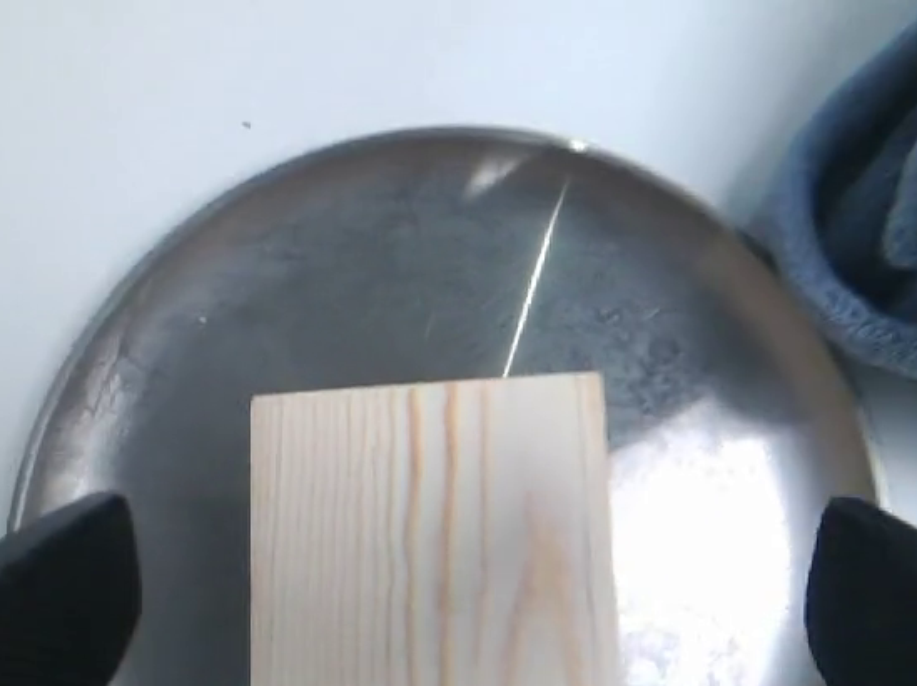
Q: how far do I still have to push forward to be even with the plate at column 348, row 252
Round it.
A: 17 centimeters
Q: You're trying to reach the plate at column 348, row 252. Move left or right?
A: left
